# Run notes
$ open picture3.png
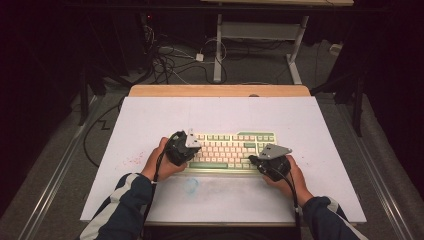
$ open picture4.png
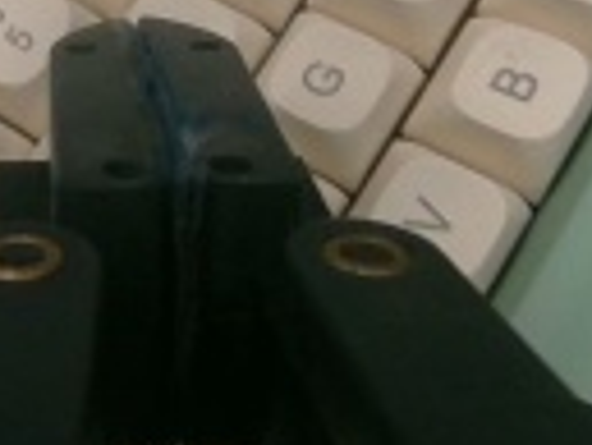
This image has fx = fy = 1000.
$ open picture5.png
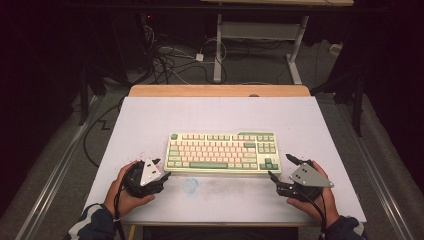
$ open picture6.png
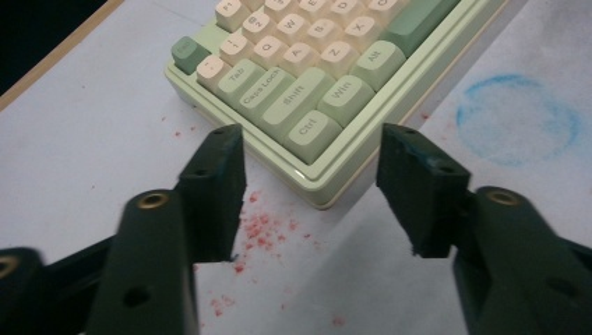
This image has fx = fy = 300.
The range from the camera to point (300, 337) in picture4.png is 3.1 inches.
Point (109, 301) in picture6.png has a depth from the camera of 2.0 inches.
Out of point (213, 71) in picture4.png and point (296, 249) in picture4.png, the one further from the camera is point (213, 71) in picture4.png.
